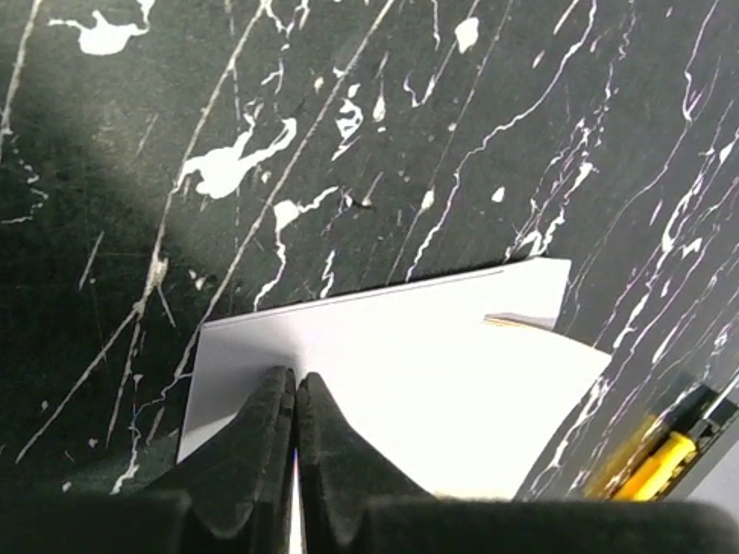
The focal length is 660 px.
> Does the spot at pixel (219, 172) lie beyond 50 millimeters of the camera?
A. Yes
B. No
A. Yes
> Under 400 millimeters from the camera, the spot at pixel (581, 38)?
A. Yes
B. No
A. Yes
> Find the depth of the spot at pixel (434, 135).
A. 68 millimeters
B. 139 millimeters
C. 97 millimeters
B. 139 millimeters
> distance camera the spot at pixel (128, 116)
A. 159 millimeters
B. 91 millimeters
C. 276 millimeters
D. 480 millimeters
B. 91 millimeters
